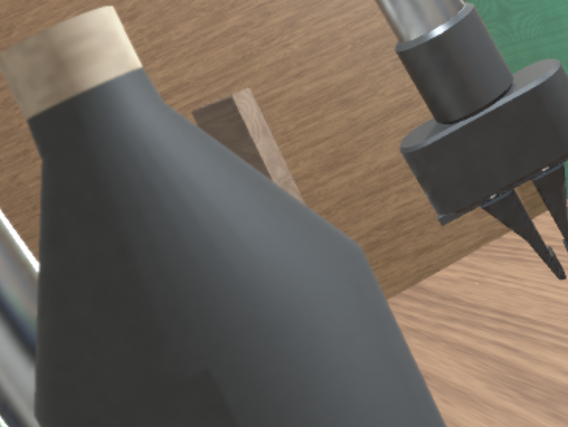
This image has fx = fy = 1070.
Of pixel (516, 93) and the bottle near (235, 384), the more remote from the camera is pixel (516, 93).
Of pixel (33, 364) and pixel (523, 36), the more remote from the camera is pixel (523, 36).
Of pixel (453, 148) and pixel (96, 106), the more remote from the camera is pixel (453, 148).
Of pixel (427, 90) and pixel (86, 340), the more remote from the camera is pixel (427, 90).
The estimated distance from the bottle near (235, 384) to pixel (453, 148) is 39 cm.
